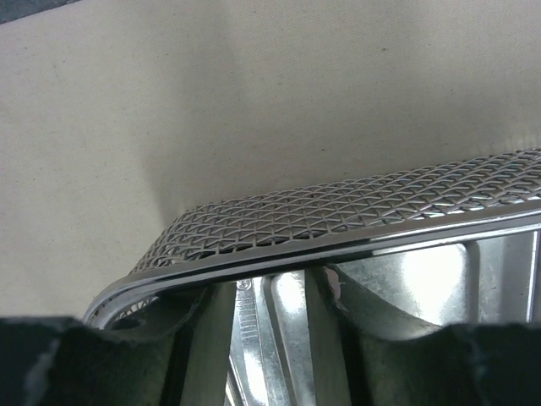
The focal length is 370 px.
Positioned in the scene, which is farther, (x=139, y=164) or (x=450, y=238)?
(x=139, y=164)

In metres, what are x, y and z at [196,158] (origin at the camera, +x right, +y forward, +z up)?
(-0.030, 0.148, 0.018)

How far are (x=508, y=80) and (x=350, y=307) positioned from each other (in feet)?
0.374

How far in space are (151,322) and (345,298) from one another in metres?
0.044

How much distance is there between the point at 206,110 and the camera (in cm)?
14.2

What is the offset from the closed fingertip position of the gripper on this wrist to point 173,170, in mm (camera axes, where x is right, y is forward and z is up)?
(-39, 1, 32)

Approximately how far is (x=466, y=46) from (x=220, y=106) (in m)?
0.094

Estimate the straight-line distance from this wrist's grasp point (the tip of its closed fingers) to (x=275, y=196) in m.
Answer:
0.022

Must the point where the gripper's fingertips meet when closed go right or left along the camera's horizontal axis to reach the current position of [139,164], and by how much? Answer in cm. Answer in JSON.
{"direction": "left", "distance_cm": 5.3}

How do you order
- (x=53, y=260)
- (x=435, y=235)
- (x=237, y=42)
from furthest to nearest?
(x=53, y=260)
(x=237, y=42)
(x=435, y=235)

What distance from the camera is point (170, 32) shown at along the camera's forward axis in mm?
132

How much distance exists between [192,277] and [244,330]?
0.297 feet

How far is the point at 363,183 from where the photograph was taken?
0.471ft

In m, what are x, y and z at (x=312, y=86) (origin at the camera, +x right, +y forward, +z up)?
(0.016, 0.138, 0.044)

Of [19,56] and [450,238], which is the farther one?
[19,56]

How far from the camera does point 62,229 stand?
0.160 m

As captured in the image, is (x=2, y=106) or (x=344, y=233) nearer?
(x=344, y=233)

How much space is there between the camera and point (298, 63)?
13.5 centimetres

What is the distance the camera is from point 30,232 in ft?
0.527

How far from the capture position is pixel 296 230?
10.7cm

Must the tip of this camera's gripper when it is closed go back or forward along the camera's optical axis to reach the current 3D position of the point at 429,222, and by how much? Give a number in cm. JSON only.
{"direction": "back", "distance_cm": 5.3}

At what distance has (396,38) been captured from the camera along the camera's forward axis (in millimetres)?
131

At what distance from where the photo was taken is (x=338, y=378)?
0.061m

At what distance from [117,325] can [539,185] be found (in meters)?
0.120

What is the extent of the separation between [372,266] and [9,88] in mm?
163

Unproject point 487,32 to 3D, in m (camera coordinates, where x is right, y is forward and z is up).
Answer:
(0.078, 0.130, 0.061)

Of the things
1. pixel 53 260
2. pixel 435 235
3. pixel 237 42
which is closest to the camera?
pixel 435 235
